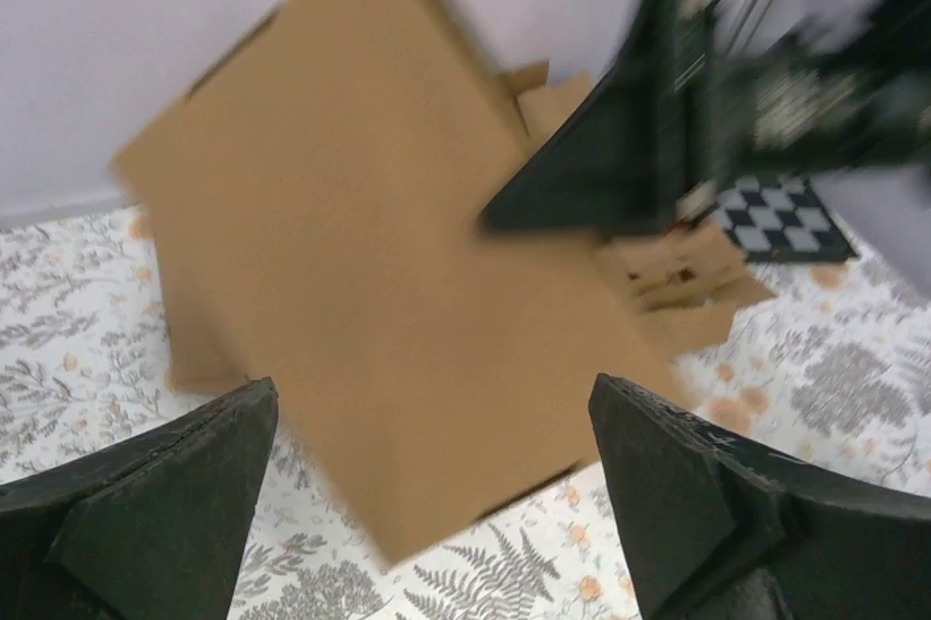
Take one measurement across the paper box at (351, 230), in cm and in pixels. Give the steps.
Real size ≈ 25.8 cm
Endpoints: (244, 46), (508, 500)
Apparent size = √((508 − 244)² + (500 − 46)²) = 525 px
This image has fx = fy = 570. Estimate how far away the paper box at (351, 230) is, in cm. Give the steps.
Distance = focal length × real size / apparent size = 570 × 25.8 / 525 = 28.0 cm
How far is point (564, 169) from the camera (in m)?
0.239
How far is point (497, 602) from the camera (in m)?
0.448
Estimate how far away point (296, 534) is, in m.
0.459
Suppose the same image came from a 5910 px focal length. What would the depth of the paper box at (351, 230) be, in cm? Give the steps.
Distance = focal length × real size / apparent size = 5910 × 25.8 / 525 = 290.4 cm
